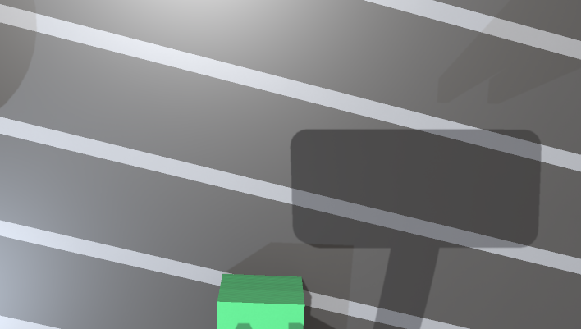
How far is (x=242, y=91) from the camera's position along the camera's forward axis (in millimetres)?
268

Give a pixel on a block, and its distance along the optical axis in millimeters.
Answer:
[259,320], 263 millimeters

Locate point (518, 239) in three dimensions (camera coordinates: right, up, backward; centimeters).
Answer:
(10.5, -3.5, -28.8)

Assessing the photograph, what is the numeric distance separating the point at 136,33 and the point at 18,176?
0.083 meters

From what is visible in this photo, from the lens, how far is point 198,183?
0.909ft

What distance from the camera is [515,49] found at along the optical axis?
26.7 centimetres

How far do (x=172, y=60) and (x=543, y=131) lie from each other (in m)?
0.165

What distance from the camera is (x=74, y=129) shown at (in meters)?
0.269

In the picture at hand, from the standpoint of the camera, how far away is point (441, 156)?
277 millimetres

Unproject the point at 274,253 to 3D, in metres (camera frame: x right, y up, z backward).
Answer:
(-0.007, -0.041, -0.286)

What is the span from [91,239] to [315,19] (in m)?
0.141

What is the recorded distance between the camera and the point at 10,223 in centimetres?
27.9

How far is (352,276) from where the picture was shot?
11.42 inches

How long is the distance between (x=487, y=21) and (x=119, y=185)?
0.573 ft

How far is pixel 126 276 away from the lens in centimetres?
28.7
